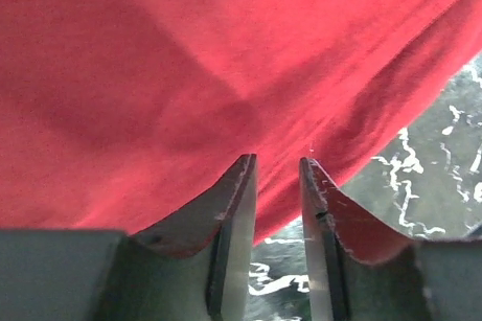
### Before grasping the cloth at pixel (163, 17), should you move the gripper right?
A) No B) Yes
A

### Depth reading at the cloth at pixel (163, 17)?
A) 12.7 centimeters B) 25.6 centimeters
A

